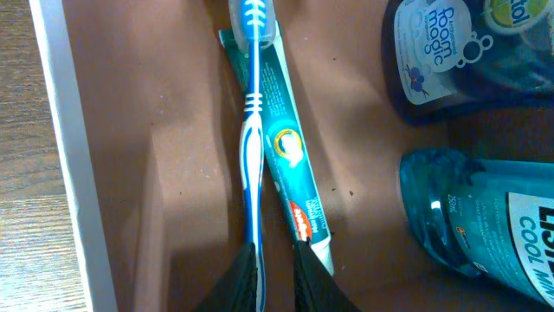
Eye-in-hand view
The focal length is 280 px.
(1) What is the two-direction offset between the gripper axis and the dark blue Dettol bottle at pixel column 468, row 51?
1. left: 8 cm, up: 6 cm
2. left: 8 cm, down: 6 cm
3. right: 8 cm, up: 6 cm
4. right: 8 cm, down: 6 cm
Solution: 3
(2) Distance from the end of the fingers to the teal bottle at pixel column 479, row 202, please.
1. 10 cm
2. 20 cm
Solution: 1
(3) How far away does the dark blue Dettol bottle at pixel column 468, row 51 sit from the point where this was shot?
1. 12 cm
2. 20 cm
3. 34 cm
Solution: 1
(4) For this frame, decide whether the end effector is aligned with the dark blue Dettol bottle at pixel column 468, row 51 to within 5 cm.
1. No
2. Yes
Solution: 1
